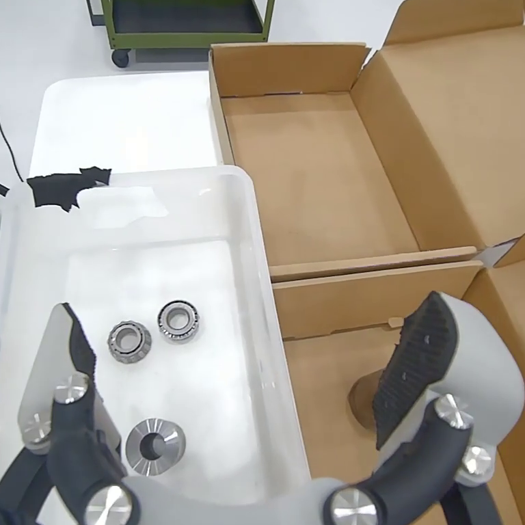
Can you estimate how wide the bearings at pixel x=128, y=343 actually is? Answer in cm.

3.7 cm

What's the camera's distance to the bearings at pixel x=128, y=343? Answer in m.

0.302 m

